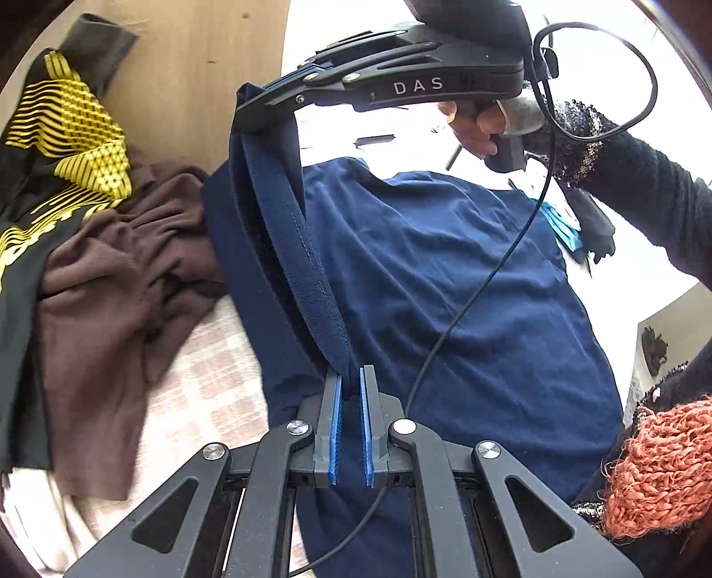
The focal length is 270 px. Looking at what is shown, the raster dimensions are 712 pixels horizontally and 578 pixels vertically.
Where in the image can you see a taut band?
(293, 249)

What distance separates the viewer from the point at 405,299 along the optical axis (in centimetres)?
24.5

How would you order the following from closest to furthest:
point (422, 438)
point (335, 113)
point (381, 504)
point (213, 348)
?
point (422, 438), point (381, 504), point (213, 348), point (335, 113)

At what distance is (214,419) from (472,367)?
0.759ft

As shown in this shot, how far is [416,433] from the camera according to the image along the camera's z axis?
7.1 centimetres

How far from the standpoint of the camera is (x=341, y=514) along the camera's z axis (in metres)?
0.14

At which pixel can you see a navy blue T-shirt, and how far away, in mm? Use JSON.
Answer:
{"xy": [444, 284], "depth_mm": 278}

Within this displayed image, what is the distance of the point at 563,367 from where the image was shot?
0.28 metres

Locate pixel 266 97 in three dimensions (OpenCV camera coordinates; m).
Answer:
(-0.046, -0.107, 0.109)

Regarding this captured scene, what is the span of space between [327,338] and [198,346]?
115 millimetres

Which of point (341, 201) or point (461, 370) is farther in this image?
point (341, 201)

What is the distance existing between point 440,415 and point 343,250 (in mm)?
176

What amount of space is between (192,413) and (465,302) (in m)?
0.28

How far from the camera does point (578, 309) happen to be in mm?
335

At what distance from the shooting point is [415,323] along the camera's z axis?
241 mm

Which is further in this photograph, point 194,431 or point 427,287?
point 427,287

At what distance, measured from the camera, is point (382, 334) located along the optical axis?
23.0 cm

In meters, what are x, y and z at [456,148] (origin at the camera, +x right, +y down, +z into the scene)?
(0.225, -0.334, 0.503)

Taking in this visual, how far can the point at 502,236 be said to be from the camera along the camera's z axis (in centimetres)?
35.8
